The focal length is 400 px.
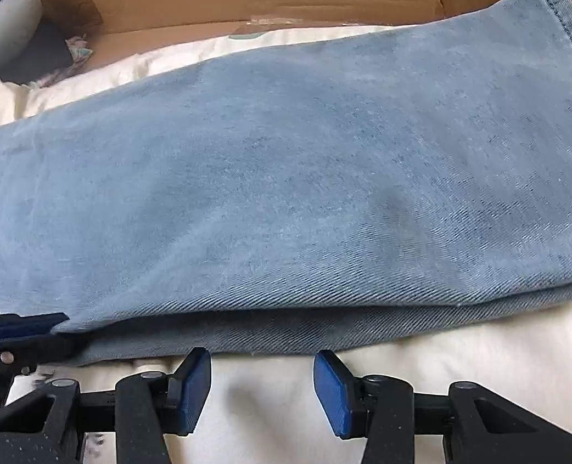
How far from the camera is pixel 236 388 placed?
16.6 centimetres

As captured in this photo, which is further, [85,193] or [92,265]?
[85,193]

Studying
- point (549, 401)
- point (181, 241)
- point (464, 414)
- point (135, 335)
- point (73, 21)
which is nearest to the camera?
point (464, 414)

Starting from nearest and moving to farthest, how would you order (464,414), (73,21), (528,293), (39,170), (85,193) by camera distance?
(464,414)
(528,293)
(85,193)
(39,170)
(73,21)

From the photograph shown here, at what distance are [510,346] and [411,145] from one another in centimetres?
11.9

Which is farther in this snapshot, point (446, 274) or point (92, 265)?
point (92, 265)

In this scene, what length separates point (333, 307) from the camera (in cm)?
16.4

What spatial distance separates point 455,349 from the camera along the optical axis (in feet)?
0.484

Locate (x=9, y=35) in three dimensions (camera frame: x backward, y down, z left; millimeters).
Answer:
(-430, -295, 394)

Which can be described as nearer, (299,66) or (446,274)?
(446,274)

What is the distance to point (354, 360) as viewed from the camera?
0.158 metres

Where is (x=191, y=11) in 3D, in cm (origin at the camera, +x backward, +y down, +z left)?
(-42.4, -26.8, 11.1)

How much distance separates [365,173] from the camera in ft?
0.685

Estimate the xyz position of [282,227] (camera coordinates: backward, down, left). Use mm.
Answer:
(-194, -2, 2)

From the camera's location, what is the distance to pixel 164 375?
0.091 m

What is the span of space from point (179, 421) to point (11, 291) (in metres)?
0.242

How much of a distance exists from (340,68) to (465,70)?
0.288ft

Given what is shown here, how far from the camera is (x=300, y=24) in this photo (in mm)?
346

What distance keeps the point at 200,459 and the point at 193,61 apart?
12.71 inches

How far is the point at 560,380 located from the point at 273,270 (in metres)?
0.130

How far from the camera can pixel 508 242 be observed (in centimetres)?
16.2

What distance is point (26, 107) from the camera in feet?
1.386

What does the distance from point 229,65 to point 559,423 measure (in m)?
0.321
